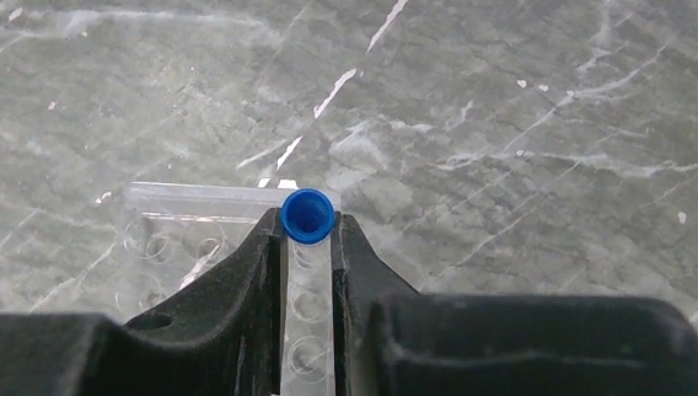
1. I'd like the distance from the camera to the spot at pixel (62, 151). I need it in cm. No need to be exact. Format: JSON
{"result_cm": 21}
2. Tell me how far into the scene the spot at pixel (659, 142) sits, measured from the camera. I need it in cm. No need to be exact. Format: JSON
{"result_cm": 25}
3. Is the spot at pixel (338, 235) farther from the camera than the spot at pixel (484, 220), or is it the other way around? Format: JSON
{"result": "spot at pixel (484, 220)"}
4. how far away is the spot at pixel (627, 199) from the camera in this shot
I need it in cm. No need to be exact. Format: JSON
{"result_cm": 24}
5. Estimate depth: the spot at pixel (693, 214). I need it in cm. No need to be exact. Format: JSON
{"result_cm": 25}
6. Measure the straight-line distance from the spot at pixel (484, 220) to the spot at pixel (693, 214). I need it in cm. No need to be exact. Format: JSON
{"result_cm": 10}
